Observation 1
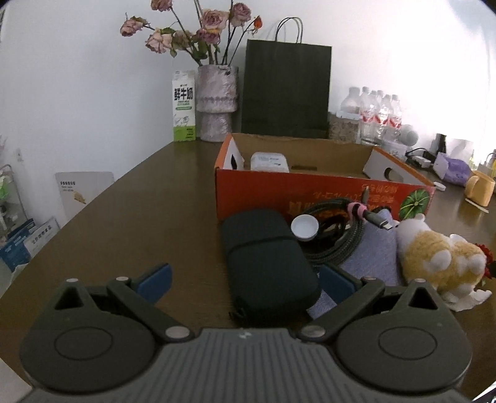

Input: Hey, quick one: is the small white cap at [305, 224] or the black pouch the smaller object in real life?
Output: small white cap
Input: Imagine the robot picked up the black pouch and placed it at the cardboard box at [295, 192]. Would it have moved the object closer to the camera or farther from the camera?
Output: farther
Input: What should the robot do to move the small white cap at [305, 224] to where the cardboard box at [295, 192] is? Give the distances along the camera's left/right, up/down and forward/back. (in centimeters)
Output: left by 0.7; up by 3.7; forward by 2.4
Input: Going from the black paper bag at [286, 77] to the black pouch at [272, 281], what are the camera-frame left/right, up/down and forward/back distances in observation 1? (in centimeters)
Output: left by 9.7; down by 43.2; back by 41.0
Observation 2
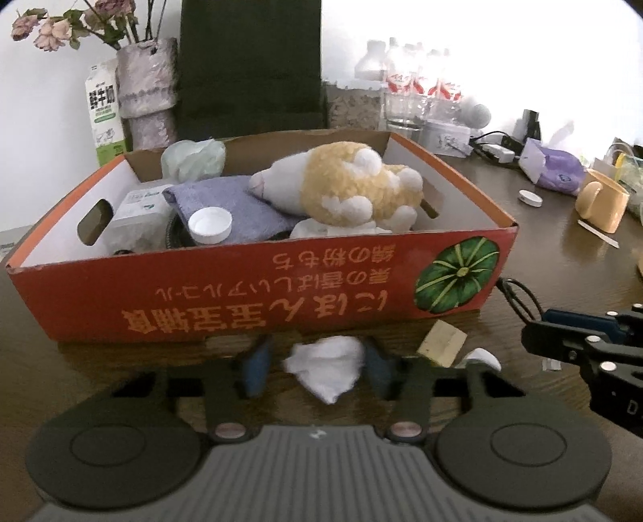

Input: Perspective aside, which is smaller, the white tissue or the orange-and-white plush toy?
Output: white tissue
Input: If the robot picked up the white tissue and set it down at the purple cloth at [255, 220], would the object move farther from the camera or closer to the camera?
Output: farther
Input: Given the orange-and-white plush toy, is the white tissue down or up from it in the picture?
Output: down
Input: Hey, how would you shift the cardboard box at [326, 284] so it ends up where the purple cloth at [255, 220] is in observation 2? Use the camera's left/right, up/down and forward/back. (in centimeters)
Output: left by 5.1; up by 4.4; forward by 6.5
